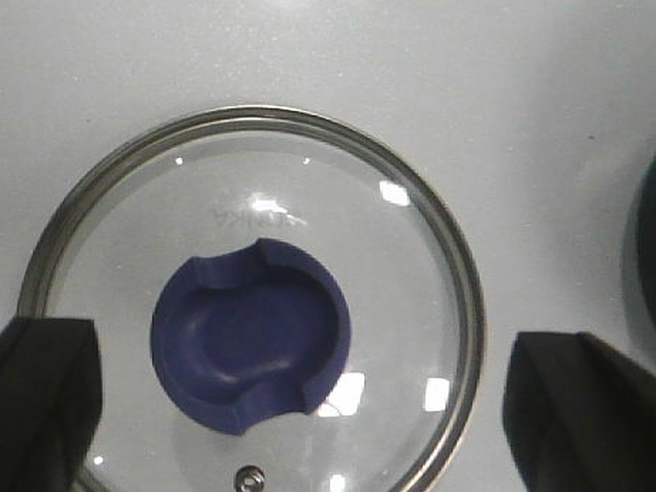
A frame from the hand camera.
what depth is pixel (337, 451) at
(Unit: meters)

0.268 m.

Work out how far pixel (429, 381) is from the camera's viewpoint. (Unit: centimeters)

The depth is 27.3 cm.

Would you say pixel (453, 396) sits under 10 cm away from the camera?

no

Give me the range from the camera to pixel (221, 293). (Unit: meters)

I'd say 0.219 m.

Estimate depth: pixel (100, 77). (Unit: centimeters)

Roughly 27.6 cm from the viewpoint.

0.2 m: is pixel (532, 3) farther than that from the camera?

yes

